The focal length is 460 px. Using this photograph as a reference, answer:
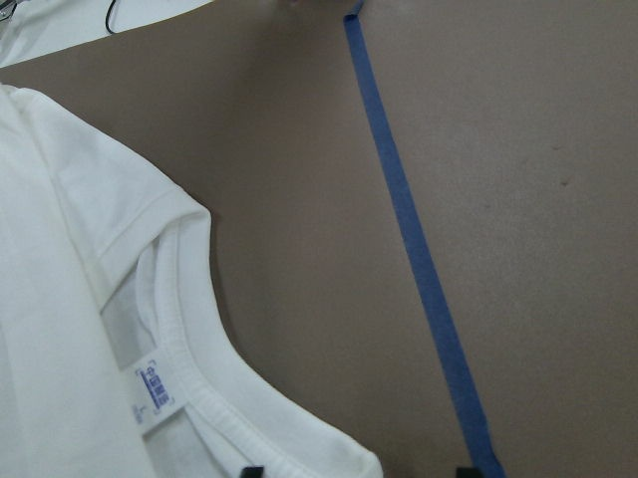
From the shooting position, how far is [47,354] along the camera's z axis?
0.730 feet

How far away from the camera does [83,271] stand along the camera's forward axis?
0.243 m

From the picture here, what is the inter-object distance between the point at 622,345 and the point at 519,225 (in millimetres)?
63

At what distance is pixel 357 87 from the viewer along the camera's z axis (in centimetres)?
27.2

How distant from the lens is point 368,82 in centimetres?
27.2

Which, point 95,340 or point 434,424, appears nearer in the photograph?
point 434,424

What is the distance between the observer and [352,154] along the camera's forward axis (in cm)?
24.8

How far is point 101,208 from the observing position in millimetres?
264

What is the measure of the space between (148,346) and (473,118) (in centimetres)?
20.0

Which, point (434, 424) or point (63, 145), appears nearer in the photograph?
point (434, 424)

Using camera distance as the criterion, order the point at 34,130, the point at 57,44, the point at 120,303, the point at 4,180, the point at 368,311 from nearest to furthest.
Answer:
the point at 368,311
the point at 120,303
the point at 4,180
the point at 34,130
the point at 57,44

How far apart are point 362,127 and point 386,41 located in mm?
71

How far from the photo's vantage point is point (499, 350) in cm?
18.4

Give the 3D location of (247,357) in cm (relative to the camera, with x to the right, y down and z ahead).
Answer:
(-3.2, 5.3, 20.4)

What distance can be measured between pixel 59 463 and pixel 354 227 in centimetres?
16.6

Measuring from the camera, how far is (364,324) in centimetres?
20.1

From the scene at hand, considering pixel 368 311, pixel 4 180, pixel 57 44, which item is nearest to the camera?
pixel 368 311

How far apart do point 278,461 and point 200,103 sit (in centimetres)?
21.5

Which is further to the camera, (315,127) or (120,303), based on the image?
(315,127)

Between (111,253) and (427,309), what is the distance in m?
0.166

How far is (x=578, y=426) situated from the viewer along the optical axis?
0.545 feet

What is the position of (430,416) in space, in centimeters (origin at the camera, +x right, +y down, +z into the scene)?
(4.2, 6.9, 17.7)

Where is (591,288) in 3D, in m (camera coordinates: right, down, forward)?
(0.112, 0.021, 0.189)
